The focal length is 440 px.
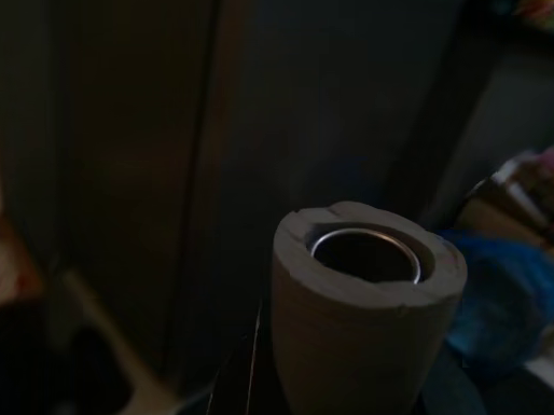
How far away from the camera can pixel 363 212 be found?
7.6cm

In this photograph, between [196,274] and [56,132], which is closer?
[196,274]

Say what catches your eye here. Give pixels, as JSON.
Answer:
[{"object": "broom handle", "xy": [364, 320]}]

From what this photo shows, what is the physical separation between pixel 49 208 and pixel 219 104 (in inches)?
26.19

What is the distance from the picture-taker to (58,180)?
3.174 ft

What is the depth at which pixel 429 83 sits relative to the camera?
83.6cm

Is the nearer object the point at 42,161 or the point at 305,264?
the point at 305,264

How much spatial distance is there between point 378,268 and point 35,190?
1.033 metres

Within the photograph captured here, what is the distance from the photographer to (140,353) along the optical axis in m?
0.874

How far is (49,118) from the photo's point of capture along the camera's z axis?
89.5 centimetres

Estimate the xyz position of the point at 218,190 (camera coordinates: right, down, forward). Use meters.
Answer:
(-0.075, -0.022, 0.565)

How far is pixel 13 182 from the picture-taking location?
91.8 centimetres

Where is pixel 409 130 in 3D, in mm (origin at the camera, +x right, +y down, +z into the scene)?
(270, -156, 883)

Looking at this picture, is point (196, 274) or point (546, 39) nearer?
point (196, 274)

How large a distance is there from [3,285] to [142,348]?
0.961ft

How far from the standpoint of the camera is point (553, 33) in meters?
1.022

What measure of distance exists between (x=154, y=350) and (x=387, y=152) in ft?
1.938

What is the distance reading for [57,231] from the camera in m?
1.039
